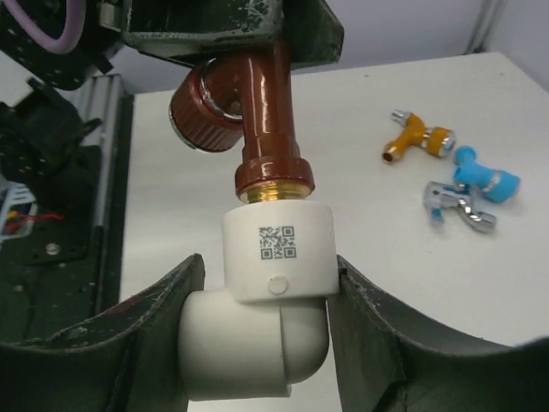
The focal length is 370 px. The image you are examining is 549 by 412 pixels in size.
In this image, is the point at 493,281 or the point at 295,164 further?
the point at 493,281

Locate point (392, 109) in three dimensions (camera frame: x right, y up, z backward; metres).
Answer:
(0.193, 0.158, -0.601)

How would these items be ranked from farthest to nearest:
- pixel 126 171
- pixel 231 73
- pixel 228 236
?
pixel 126 171 → pixel 231 73 → pixel 228 236

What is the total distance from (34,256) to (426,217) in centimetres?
46.9

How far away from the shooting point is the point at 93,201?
46.7 centimetres

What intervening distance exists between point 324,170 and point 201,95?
37.0 centimetres

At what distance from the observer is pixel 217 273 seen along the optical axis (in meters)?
0.407

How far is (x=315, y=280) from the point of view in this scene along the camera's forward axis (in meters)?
0.110

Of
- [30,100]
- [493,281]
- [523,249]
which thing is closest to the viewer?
[30,100]

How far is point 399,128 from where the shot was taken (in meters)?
0.568

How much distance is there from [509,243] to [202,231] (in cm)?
36.5

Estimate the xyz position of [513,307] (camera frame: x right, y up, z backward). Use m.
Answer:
(0.250, -0.106, -0.375)

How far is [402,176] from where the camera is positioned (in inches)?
19.74

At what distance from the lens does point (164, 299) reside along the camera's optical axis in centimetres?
9.6

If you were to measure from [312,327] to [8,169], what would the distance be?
1.340 ft

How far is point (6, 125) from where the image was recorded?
34.7 centimetres

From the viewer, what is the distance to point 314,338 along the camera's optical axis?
108 mm

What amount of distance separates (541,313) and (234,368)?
1.302 feet

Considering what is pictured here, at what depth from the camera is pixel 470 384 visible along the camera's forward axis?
47 millimetres

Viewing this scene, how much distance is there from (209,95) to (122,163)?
423 millimetres

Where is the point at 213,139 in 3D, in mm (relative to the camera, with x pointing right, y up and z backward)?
(-28, 31, -170)

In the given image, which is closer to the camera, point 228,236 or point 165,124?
point 228,236

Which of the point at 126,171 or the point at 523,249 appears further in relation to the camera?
the point at 126,171
